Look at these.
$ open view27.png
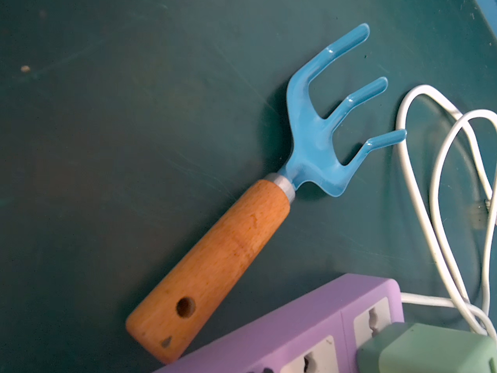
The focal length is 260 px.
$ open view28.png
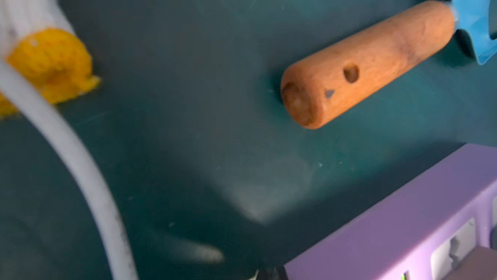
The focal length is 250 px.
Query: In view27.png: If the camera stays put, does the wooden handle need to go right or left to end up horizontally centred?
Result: Right.
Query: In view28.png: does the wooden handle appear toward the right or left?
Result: Right.
